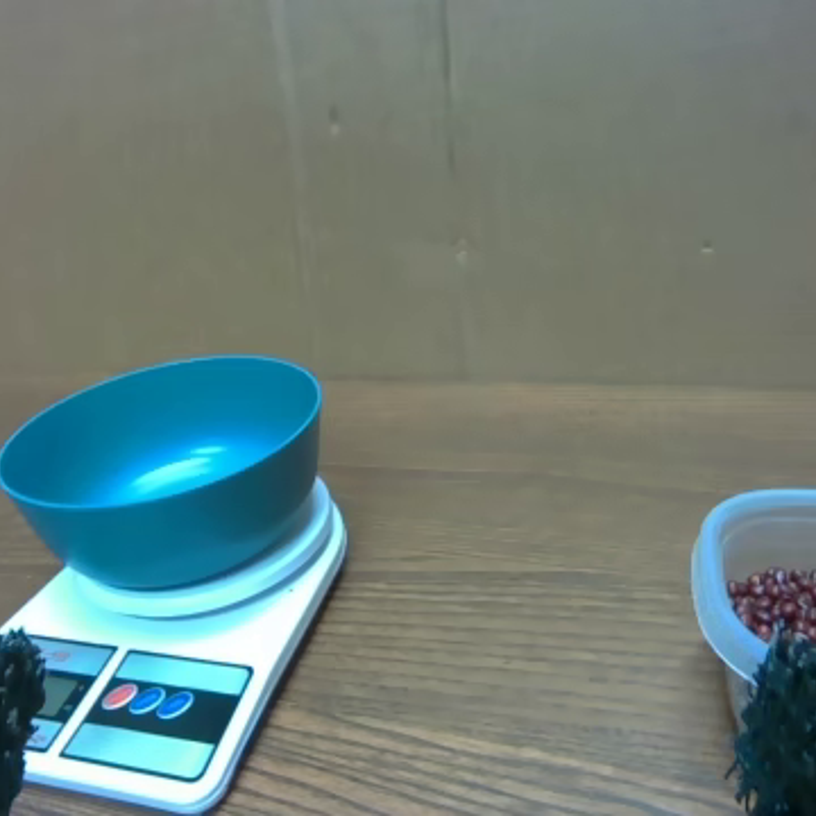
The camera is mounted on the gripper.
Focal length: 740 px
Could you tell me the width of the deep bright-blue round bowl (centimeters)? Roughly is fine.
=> Something like 14 cm.
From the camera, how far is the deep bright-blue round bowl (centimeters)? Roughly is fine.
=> Close to 45 cm.
